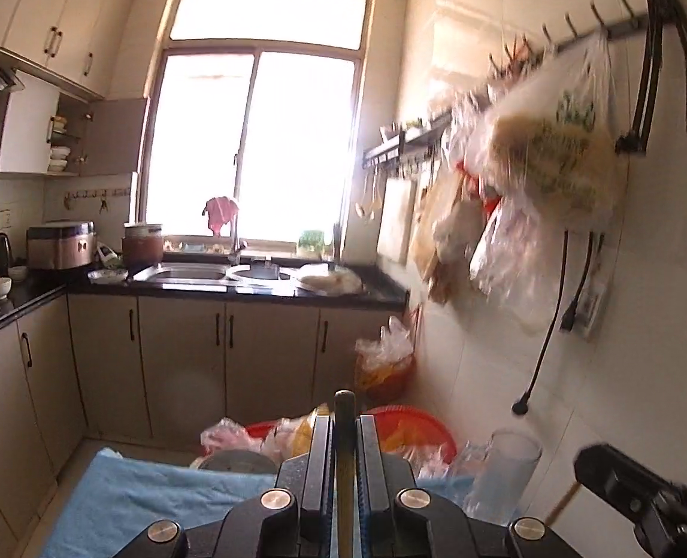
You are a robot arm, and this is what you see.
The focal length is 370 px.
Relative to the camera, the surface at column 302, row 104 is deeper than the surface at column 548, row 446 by 132 centimeters.
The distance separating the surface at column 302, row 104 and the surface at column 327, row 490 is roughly 210 centimeters.
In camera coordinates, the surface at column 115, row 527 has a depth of 34 centimeters.
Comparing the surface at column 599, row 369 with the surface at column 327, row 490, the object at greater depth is the surface at column 599, row 369.
